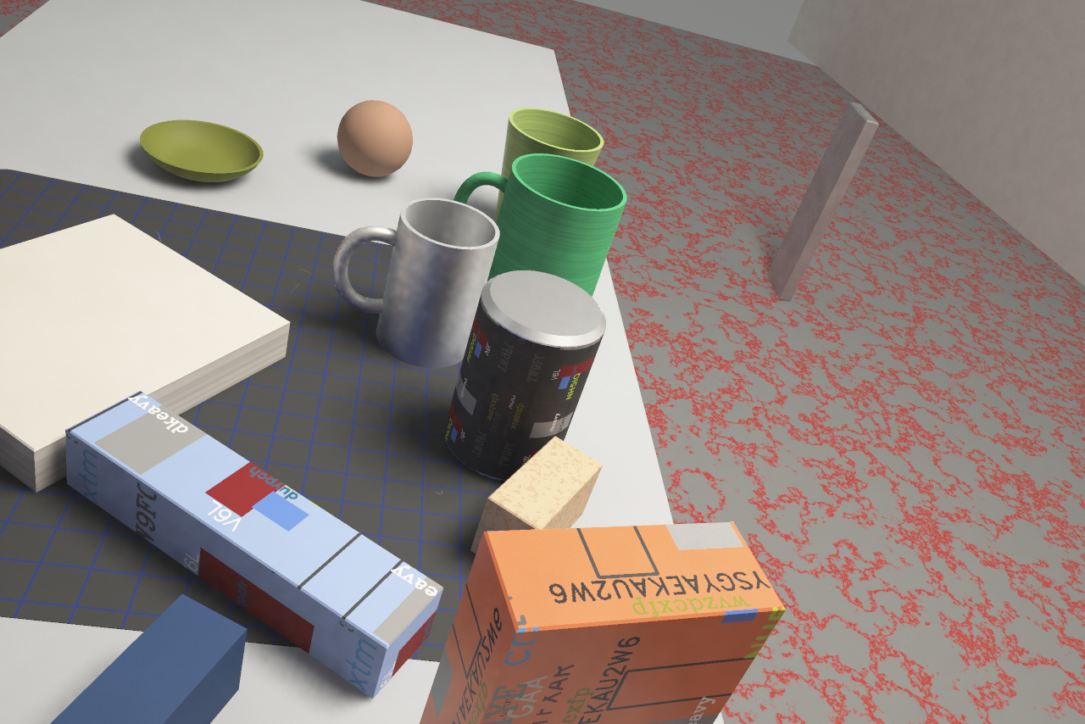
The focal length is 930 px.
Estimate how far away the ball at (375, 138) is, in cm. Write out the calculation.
Physical span ≈ 6.5 cm
Edges: (375, 100), (375, 176)
Span in pixels = 176 - 100 = 76 px
Distance from the camera = focal length · physical span / span in pixels = 930 · 6.5 / 76 = 79.5 cm
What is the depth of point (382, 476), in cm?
53.6
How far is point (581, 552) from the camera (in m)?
0.283
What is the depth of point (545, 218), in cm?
65.6
